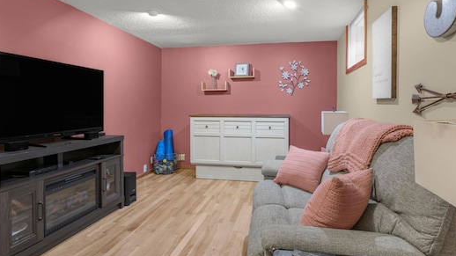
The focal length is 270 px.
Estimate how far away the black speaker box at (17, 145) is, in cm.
211.1
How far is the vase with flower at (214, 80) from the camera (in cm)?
496.9
